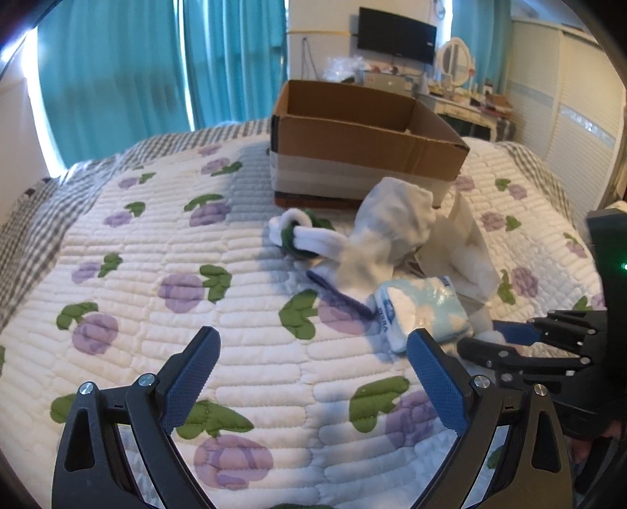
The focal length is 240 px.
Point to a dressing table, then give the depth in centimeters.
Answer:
[462,102], 142.5 centimeters

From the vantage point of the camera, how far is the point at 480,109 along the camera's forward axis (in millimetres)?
1389

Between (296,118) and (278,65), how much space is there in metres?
2.11

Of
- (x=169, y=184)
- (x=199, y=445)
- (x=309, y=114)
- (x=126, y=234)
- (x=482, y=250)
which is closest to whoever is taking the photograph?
(x=199, y=445)

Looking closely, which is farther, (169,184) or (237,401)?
(169,184)

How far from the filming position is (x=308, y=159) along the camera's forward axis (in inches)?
8.71

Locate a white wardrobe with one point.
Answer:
[571,102]

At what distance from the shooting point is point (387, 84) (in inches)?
53.99

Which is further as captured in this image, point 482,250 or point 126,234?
point 126,234

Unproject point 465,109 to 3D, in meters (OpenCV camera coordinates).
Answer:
(1.271, -1.281, 1.392)

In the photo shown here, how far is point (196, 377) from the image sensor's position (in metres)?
0.08

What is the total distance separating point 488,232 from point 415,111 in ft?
0.75

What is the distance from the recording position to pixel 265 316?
0.589 feet

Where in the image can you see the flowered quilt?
(234, 321)

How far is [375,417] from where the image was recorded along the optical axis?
5.13 inches

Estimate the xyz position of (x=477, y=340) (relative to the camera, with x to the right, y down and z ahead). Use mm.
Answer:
(122, 57, 142)

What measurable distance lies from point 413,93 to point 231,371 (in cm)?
235.4

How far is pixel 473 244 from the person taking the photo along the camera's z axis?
188 millimetres

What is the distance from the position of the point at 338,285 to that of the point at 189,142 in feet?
1.46

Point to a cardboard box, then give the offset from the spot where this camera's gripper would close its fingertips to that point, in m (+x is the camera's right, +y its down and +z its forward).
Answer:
(364, 141), offset (0.049, -0.151, 0.073)

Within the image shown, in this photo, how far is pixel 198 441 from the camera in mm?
109

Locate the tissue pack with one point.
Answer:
(423,313)
